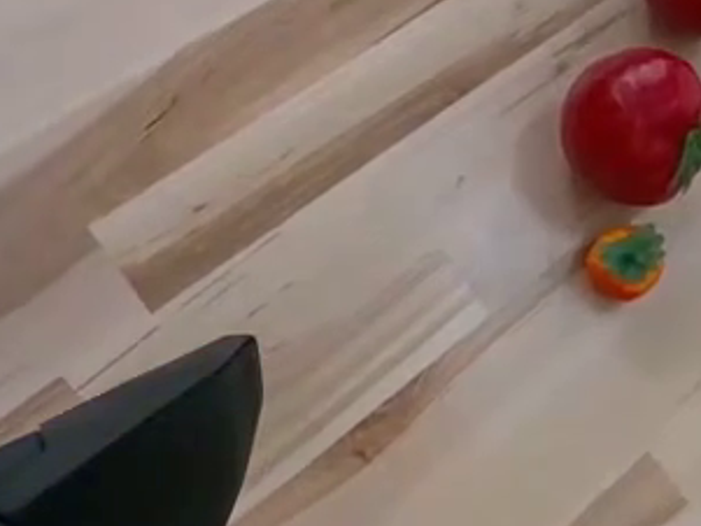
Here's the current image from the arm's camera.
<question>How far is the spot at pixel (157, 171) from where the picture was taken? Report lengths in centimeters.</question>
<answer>33.8 cm</answer>
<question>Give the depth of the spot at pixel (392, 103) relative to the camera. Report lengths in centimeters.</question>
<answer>35.3 cm</answer>
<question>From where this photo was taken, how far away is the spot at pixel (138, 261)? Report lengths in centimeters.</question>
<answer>33.1 cm</answer>
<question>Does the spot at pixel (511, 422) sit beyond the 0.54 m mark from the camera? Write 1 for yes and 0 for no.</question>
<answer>0</answer>
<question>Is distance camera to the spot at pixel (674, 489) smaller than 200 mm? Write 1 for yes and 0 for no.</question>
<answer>0</answer>
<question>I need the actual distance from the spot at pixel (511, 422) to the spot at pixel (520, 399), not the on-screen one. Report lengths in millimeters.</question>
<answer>11 mm</answer>
